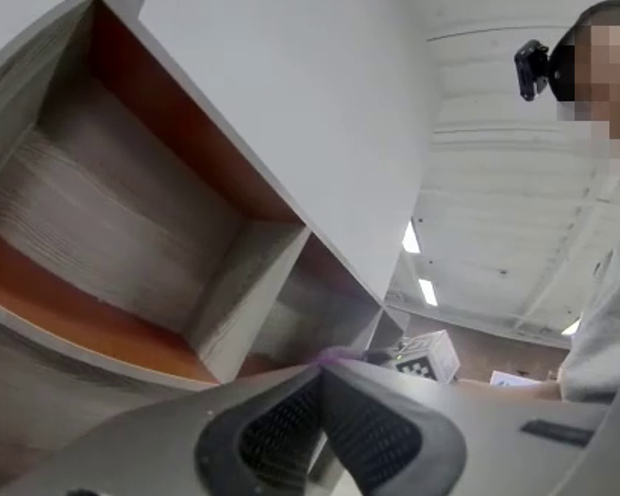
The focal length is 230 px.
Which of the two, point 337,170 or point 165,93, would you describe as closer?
point 165,93

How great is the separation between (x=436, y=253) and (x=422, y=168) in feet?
8.819

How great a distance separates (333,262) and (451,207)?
257.9cm

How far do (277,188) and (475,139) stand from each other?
2.038 meters

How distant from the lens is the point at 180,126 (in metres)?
0.194

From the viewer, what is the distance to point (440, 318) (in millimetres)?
5479

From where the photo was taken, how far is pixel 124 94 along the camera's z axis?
17.6 centimetres

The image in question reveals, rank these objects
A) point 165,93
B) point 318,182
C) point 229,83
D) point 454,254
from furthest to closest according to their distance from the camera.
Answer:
point 454,254, point 318,182, point 229,83, point 165,93

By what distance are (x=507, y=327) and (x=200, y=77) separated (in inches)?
267.53

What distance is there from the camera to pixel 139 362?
0.155m

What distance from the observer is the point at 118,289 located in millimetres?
228

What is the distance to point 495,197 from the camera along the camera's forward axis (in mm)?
1876

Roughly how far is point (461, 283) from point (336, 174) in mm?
4267

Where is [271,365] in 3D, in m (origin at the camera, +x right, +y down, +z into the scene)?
(-0.075, 0.230, 0.412)

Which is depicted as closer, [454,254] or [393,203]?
[393,203]

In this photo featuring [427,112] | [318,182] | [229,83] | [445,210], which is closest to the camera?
[229,83]

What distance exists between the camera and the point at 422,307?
5858 millimetres

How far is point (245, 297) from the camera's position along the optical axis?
0.261 m

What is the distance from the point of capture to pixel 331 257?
0.337 m

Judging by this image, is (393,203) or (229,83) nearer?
(229,83)

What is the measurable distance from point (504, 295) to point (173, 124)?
486.0 cm

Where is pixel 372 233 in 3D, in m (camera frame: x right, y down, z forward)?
(0.200, -0.046, 0.713)

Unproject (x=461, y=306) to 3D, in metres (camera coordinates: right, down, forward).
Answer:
(3.506, 1.323, 4.635)
